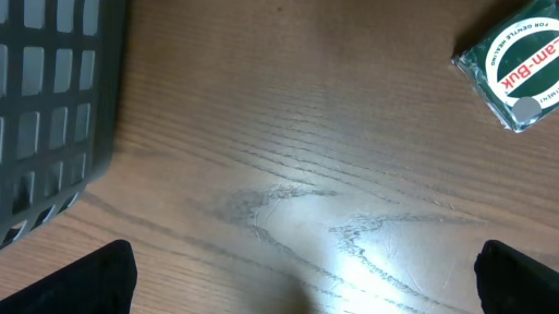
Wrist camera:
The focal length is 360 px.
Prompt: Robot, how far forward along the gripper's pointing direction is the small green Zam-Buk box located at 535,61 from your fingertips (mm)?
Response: Approximately 142 millimeters.

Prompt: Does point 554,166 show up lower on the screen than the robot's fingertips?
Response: No.

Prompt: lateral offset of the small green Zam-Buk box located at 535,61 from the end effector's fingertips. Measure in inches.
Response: Approximately 5.6 inches right.

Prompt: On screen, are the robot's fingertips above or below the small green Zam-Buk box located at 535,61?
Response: The robot's fingertips appear below the small green Zam-Buk box located at 535,61 in the picture.

